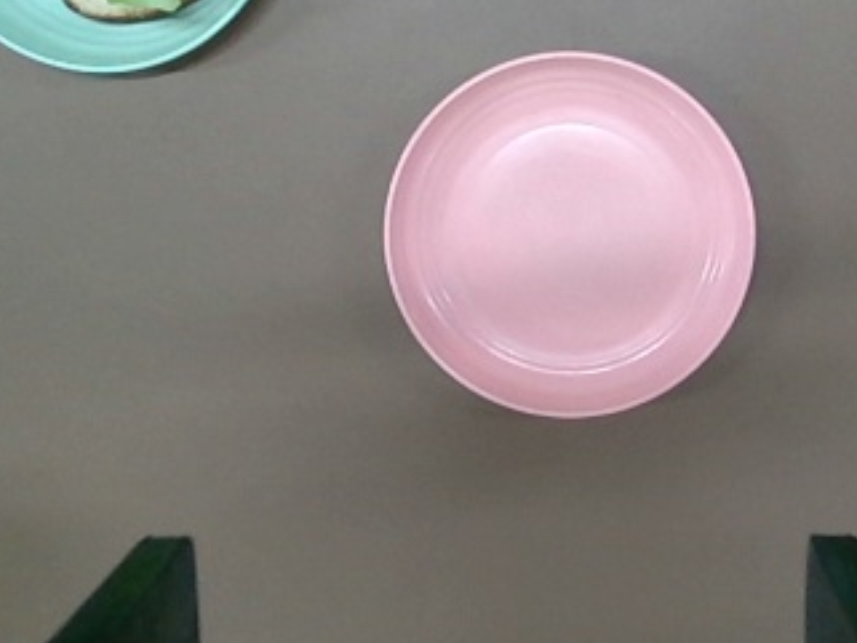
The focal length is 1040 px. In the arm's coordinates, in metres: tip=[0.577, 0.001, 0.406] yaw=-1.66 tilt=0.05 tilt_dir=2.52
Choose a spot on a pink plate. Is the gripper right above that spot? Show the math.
Pink plate: pixel (569, 225)
Spot straight below the gripper: (568, 186)
Error right in the image ≈ 0.000 m
Error up in the image ≈ -0.022 m
Image right, in the arm's axes = (cos(yaw), sin(yaw)) = (cos(-1.66), sin(-1.66)) = (-0.089, -0.996)
Image up, in the arm's axes = (-sin(yaw), cos(yaw)) = (0.996, -0.089)
Move = error right · image right + error up · image up = 0.000 · (-0.089, -0.996) + (-0.022) · (0.996, -0.089) = (-0.022, 0.002) m
Goal = tip + move = (0.577, 0.001) + (-0.022, 0.002) = (0.555, 0.003) m
Distance to move = √((-0.022)² + 0.002²) = 0.022 m
Lined up (within 0.02 m)? 0.022 ≥ 0.02, so no
